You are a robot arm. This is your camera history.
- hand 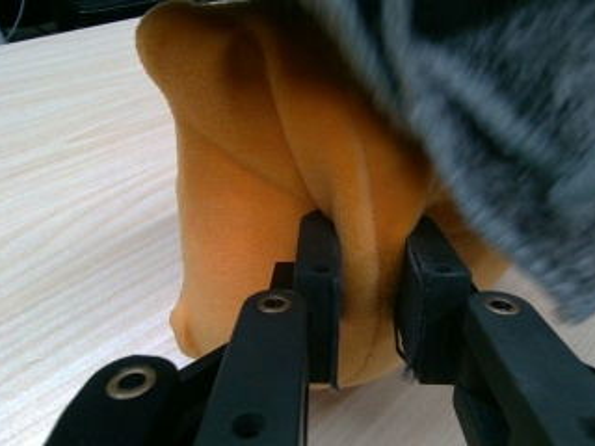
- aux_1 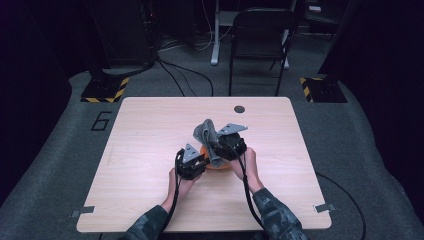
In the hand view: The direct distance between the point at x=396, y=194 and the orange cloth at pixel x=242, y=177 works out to 36 millimeters.
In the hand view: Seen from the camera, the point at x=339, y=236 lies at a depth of 89 millimeters.
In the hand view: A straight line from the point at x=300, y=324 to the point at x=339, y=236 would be 28 millimeters long.
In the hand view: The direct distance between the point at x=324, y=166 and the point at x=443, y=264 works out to 32 millimeters.
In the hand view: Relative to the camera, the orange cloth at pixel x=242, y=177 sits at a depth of 97 millimeters.
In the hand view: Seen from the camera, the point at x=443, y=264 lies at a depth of 76 millimeters.
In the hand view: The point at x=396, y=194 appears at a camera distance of 86 millimeters.
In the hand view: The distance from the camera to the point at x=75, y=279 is 186 millimeters.
